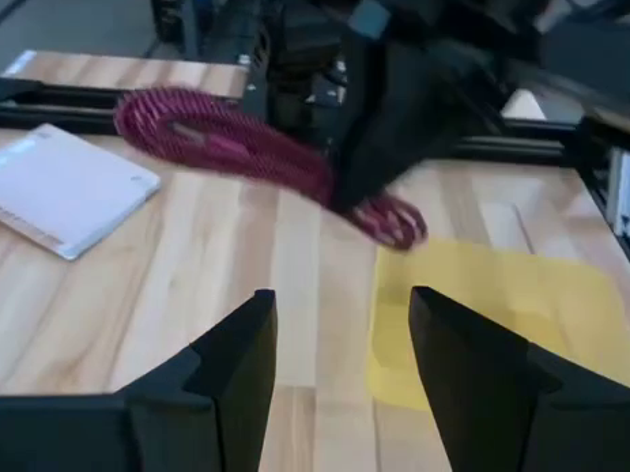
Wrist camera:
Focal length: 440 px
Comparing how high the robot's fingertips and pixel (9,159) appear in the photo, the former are lower.
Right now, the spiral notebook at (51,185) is 0.442 m from the gripper tips.
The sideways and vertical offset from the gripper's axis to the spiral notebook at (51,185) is 0.272 m left and 0.055 m down.
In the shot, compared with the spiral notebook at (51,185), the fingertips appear lower.
